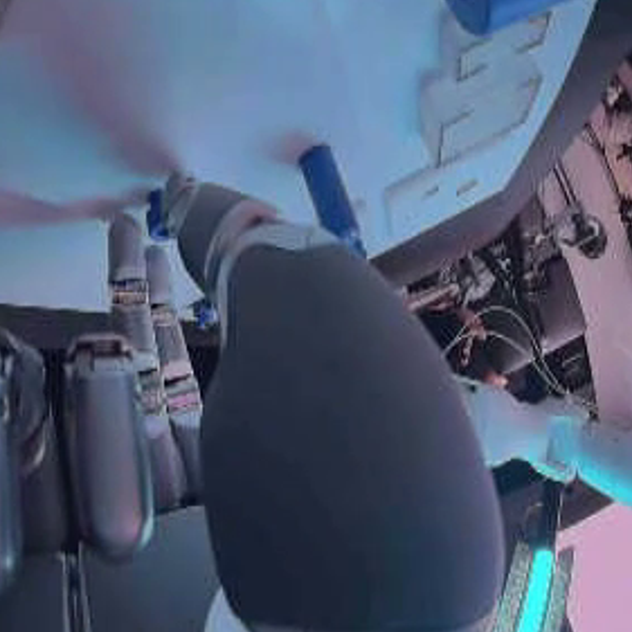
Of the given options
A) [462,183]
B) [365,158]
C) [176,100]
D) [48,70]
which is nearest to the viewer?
[48,70]

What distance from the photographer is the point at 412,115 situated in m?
0.150

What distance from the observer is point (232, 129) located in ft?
0.357

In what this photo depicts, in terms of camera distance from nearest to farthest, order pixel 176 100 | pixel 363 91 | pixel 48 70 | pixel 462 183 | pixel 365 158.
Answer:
pixel 48 70 < pixel 176 100 < pixel 363 91 < pixel 365 158 < pixel 462 183

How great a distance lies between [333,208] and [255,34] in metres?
0.063

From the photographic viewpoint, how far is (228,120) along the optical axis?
10.4cm

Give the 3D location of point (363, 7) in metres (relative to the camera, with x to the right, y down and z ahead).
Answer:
(0.022, -0.083, 0.086)

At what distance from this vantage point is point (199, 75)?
0.081 m

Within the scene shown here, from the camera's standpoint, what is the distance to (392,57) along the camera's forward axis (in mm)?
110

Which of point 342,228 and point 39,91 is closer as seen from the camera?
point 39,91

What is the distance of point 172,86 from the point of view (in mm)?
80

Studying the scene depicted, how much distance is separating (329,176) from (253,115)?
0.039 metres

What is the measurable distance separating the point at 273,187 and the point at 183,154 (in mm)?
59

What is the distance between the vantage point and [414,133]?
16.6 cm

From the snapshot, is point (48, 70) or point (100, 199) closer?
point (48, 70)

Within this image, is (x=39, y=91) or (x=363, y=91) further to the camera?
(x=363, y=91)

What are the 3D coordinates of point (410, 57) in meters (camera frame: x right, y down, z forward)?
(0.045, -0.087, 0.113)

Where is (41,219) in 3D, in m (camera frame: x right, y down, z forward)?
(-0.117, -0.037, 0.093)

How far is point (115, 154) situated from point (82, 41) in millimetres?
42

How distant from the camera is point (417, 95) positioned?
13.7 cm

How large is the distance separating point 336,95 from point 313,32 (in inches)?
1.23

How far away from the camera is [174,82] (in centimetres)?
7.9

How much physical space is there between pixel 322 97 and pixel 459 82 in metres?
0.067
